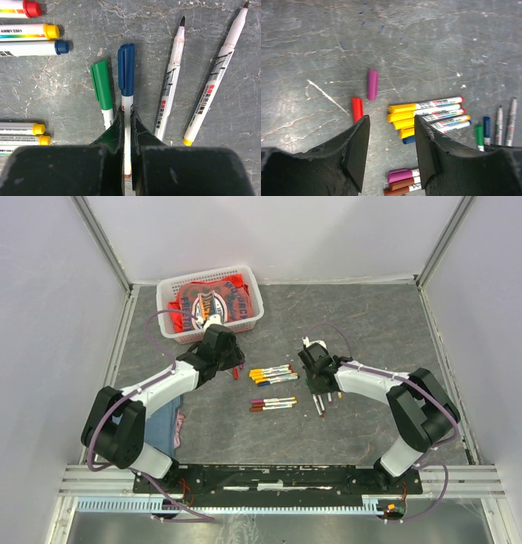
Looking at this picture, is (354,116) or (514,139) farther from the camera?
(514,139)

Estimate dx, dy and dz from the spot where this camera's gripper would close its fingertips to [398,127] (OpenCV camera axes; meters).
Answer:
(0.009, 0.026, 0.091)

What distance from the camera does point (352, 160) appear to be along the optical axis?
8.3cm

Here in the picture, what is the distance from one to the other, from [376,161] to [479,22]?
0.306 m

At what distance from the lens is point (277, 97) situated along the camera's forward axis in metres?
0.186

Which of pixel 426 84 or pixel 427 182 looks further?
pixel 426 84

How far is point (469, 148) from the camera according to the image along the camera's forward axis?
75 millimetres

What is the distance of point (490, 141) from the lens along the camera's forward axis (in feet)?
1.054

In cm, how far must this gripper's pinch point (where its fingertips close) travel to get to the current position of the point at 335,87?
10.2

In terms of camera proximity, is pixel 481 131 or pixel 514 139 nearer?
pixel 481 131

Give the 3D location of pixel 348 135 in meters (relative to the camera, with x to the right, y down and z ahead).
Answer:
(-0.027, 0.022, 0.095)

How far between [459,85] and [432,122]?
86 millimetres

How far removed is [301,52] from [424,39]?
0.177 m

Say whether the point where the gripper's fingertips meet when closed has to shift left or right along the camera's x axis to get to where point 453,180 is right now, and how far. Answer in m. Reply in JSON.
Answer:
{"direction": "right", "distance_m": 0.024}

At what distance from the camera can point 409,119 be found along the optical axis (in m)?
0.246

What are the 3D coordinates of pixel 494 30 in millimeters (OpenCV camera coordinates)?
(197, -133, 309)

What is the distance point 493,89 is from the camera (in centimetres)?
32.5

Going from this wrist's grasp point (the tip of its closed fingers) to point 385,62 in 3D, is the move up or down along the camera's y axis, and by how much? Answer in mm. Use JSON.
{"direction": "up", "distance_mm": 71}

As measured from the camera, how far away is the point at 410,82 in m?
0.251

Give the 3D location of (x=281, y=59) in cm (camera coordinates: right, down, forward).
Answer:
(-13.2, -4.5, 18.4)

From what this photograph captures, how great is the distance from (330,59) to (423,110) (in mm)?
155

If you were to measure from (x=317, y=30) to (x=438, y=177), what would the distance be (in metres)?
0.208

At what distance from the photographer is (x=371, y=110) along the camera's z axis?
23.1 centimetres

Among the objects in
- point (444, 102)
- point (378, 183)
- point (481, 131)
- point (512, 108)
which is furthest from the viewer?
point (512, 108)

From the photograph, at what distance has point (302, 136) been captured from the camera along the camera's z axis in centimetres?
20.0

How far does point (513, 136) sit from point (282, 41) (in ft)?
1.548

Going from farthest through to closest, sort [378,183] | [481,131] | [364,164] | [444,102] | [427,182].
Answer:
[481,131] > [444,102] > [378,183] > [364,164] > [427,182]
